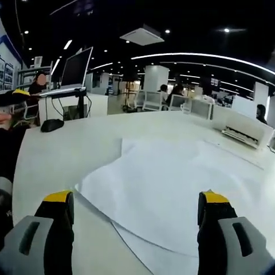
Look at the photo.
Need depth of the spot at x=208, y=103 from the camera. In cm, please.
208.1 cm
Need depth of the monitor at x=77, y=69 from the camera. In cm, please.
55.6 cm
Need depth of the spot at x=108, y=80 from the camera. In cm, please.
453.1 cm
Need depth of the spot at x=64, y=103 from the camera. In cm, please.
158.4 cm
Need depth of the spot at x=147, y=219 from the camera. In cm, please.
12.6 cm
